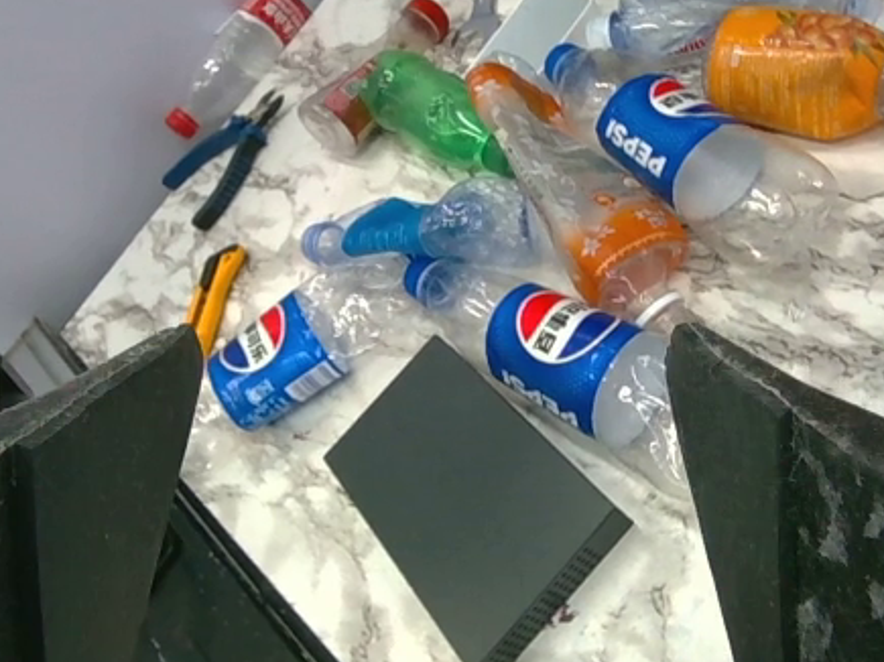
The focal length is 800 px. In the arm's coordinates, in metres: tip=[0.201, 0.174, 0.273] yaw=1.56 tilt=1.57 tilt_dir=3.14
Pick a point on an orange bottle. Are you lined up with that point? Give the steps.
Orange bottle: at (795, 72)
Going straight down, the gripper lands at: (771, 641)
Gap right in the picture ≈ 0.087 m
Gap up in the picture ≈ 0.246 m
Picture right, in the arm's axes = (cos(yaw), sin(yaw)) = (cos(1.56), sin(1.56)) = (0.011, 1.000)
Picture up, in the arm's axes = (-sin(yaw), cos(yaw)) = (-1.000, 0.011)
Move = gap right × picture right + gap up × picture up = 0.087 × (0.011, 1.000) + 0.246 × (-1.000, 0.011) = (-0.245, 0.090) m
New position = tip + move = (0.201, 0.174) + (-0.245, 0.090) = (-0.044, 0.264) m
Distance to move = √((-0.245)² + 0.090²) = 0.261 m
Lined up (within 0.02 m)? 0.261 ≥ 0.02, so no
